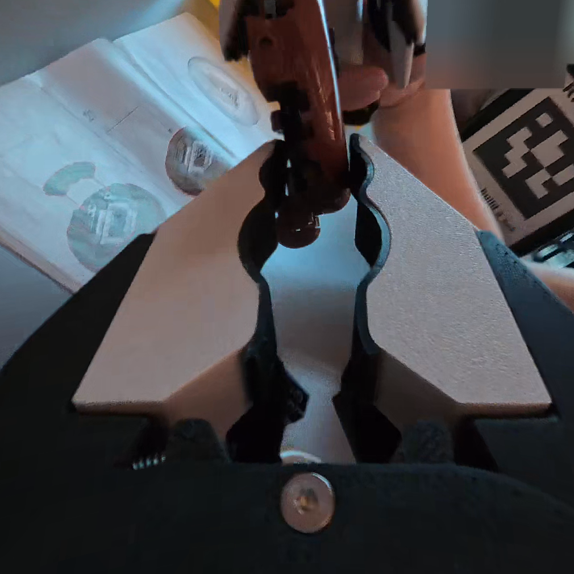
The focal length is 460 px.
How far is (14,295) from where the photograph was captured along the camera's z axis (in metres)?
0.204

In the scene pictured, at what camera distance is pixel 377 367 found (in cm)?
7.4

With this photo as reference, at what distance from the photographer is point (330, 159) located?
0.116 metres

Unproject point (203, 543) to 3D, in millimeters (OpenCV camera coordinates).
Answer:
(-8, 25, 55)

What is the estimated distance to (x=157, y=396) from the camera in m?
0.072

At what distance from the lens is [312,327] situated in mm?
344

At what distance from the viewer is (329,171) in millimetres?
118

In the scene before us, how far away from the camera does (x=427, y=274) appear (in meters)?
0.084

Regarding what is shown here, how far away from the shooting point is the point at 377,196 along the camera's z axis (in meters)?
0.102

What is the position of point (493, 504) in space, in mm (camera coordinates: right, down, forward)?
(23, 23, 55)

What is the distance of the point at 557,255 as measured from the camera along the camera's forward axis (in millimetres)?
1568

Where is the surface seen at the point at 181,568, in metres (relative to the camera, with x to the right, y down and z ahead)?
(-0.010, 0.026, 0.054)
